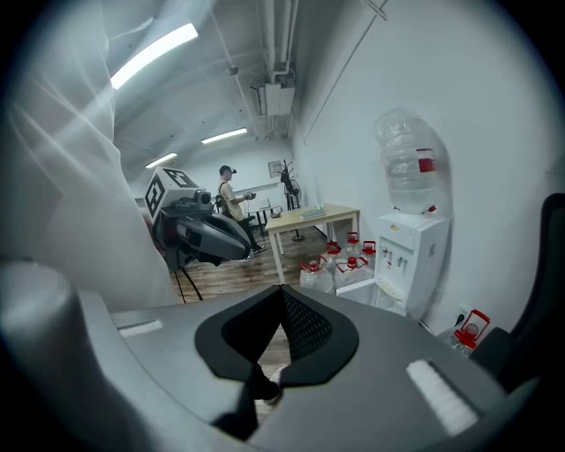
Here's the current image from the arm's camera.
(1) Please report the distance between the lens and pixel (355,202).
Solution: 136 cm.
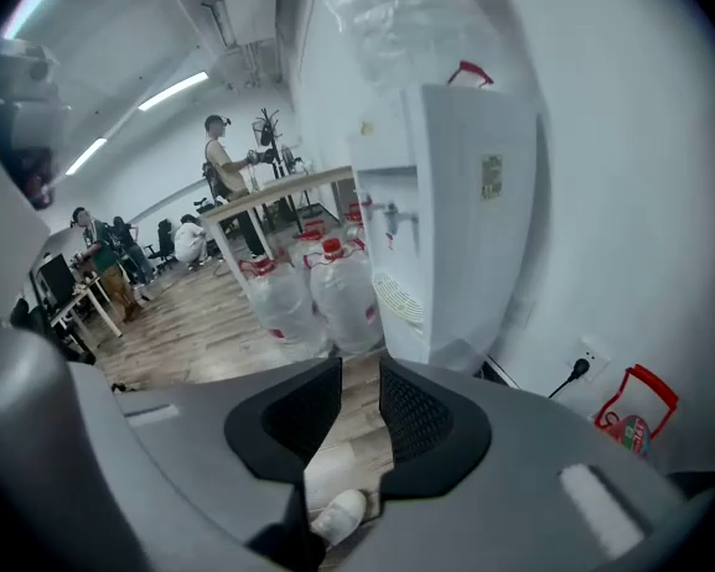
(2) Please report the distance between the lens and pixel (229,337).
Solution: 112 cm.
